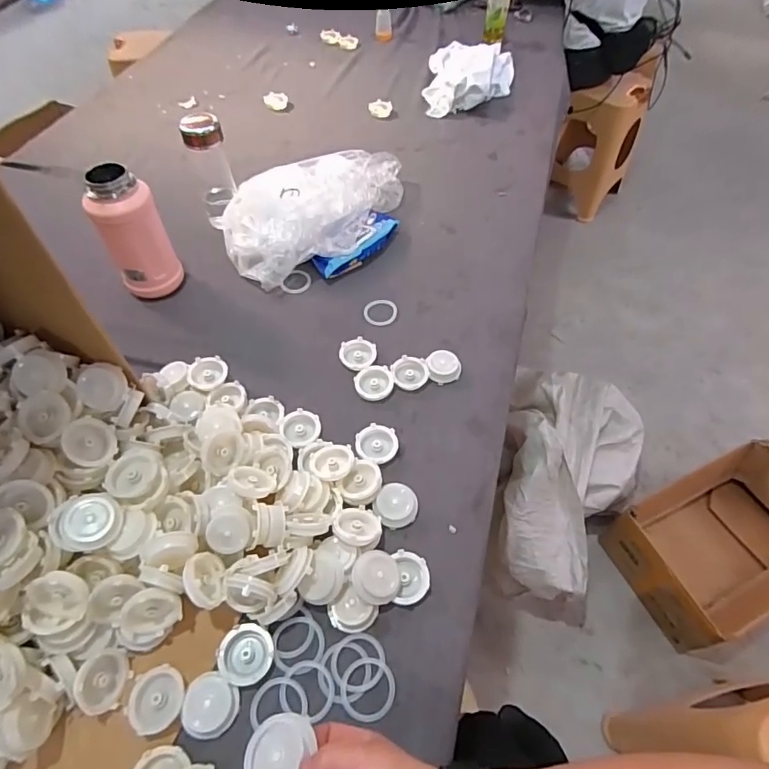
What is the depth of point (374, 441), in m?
0.69
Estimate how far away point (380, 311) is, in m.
0.85
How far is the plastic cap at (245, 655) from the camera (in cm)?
53.9
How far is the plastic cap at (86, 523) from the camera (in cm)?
52.7
